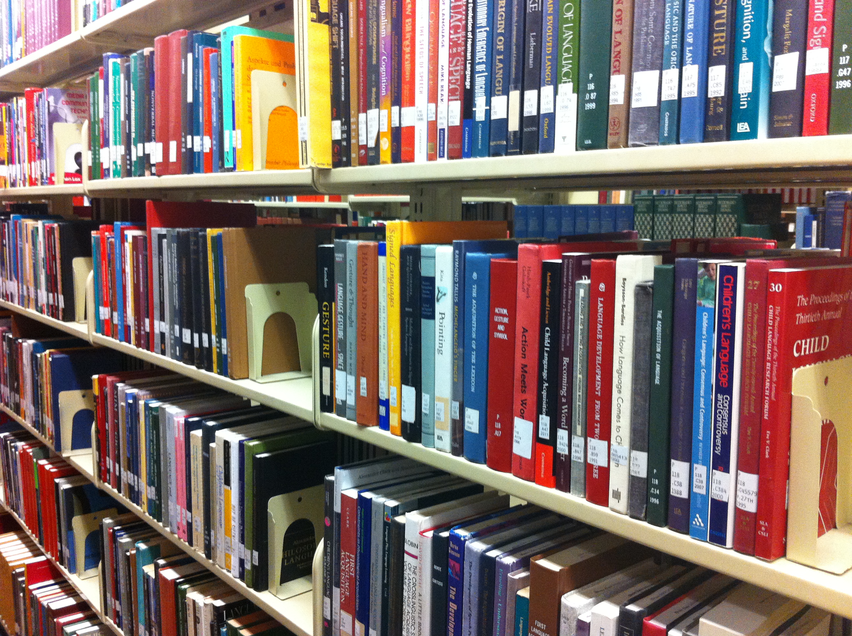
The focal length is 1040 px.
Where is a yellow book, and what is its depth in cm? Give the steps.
Location: (393, 288)
Opposite edges: (390, 430), (441, 220)
Span in the image = sqrt((441 - 390)^2 + (430 - 220)^2) = 216 px
True span: about 24.5 cm
Distance = focal length * true span / span in the image = 1040 * 24.5 / 216 = 118.0 cm
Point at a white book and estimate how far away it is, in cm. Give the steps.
Location: (625, 374)
Opposite edges: (617, 511), (632, 256)
Span in the image = sqrt((632 - 617)^2 + (511 - 256)^2) = 255 px
True span: about 23.2 cm
Distance = focal length * true span / span in the image = 1040 * 23.2 / 255 = 94.6 cm
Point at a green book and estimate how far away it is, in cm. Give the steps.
Location: (658, 393)
Opposite edges: (656, 523), (664, 265)
Span in the image = sqrt((664 - 656)^2 + (523 - 265)^2) = 258 px
True span: about 22.7 cm
Distance = focal length * true span / span in the image = 1040 * 22.7 / 258 = 91.5 cm
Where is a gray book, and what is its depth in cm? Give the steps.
Location: (640, 399)
Opposite edges: (636, 518), (643, 282)
Span in the image = sqrt((643 - 636)^2 + (518 - 282)^2) = 236 px
True span: about 21.2 cm
Distance = focal length * true span / span in the image = 1040 * 21.2 / 236 = 93.4 cm
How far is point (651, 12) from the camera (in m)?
0.912
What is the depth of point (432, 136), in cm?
113.3
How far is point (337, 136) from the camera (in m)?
1.260
